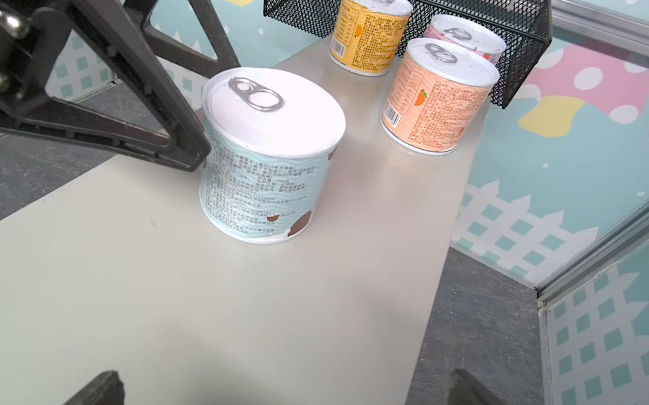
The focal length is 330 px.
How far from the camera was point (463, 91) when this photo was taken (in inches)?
10.36

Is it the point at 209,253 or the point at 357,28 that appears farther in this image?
the point at 357,28

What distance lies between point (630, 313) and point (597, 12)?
0.424 meters

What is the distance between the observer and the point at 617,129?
1.891 feet

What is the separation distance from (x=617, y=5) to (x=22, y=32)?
666mm

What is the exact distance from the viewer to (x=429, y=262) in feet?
0.705

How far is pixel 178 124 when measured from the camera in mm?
124

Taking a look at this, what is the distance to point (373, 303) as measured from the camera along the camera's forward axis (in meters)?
0.183

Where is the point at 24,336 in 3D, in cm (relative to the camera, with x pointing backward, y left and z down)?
(-12.1, 12.4, 5.2)

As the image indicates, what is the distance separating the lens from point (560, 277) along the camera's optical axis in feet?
2.407

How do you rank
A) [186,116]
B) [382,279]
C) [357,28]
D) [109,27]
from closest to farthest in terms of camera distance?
1. [109,27]
2. [186,116]
3. [382,279]
4. [357,28]

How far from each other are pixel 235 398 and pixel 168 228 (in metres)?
0.091

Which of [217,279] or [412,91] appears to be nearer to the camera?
[217,279]

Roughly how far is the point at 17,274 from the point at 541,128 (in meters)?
0.711

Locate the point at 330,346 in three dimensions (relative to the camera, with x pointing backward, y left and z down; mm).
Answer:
(-160, -2, 65)

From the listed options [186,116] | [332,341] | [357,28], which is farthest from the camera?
[357,28]

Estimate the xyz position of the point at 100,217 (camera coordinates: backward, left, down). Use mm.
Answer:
(-167, 123, 8)

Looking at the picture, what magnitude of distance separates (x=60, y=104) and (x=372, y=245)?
0.172 metres

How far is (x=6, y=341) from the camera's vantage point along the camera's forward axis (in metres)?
0.118

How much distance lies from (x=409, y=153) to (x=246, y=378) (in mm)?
218

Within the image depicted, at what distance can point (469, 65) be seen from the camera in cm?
28.9

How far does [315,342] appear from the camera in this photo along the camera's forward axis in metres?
0.158

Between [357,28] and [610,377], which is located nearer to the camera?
[357,28]
